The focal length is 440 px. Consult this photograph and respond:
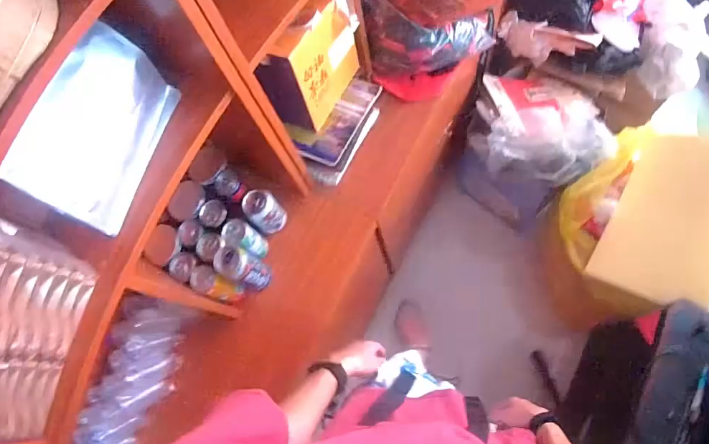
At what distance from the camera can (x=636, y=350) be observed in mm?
679

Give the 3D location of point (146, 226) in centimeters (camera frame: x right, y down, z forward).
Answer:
(-28.4, 0.1, 55.2)

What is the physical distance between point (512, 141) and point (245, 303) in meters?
0.814

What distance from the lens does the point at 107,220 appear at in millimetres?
526

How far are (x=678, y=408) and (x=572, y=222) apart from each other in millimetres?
669

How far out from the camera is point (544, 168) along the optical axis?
3.767 ft

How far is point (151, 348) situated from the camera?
830 millimetres

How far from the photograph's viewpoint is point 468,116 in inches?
53.30

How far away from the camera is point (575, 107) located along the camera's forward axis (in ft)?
4.015

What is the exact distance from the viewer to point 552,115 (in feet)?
3.667

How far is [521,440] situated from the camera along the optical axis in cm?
58.3

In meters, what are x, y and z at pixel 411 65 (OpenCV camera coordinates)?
(0.124, -0.358, 0.953)

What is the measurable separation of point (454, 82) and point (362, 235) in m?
0.457

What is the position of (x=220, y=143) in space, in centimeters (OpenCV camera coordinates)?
(-31.1, -18.4, 97.6)

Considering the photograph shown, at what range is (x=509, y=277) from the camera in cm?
204.8

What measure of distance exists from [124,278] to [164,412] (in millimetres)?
487
